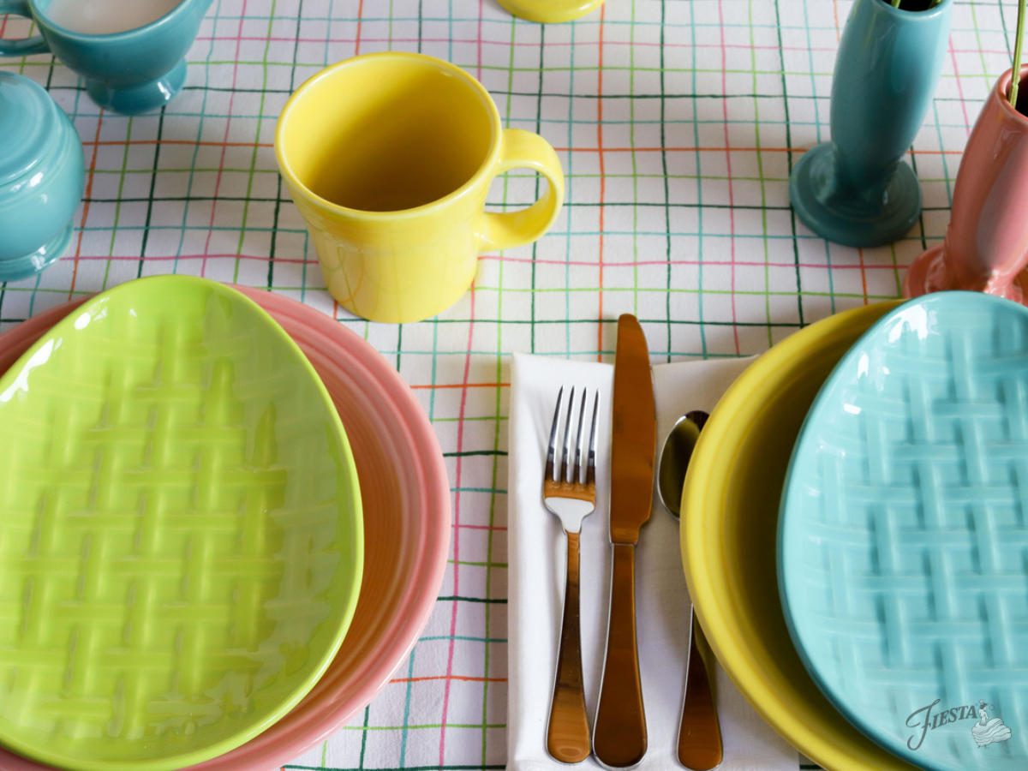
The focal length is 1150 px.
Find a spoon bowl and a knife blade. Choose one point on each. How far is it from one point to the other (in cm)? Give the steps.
Spoon bowl: at (678, 458), depth ≈ 47.0 cm
Knife blade: at (631, 435), depth ≈ 47.5 cm
Difference in the image plane ≈ 2.1 cm
Depth difference = 47.5 - 47.0 = 0.5 cm
Distance = √(difference in the image plane² + depth difference²) = √(2.1² + 0.5²) = 2.2 cm
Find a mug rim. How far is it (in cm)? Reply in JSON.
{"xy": [392, 212], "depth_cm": 43.9}
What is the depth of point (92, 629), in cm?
41.6
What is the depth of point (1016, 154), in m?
0.434
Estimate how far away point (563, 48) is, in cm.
60.7
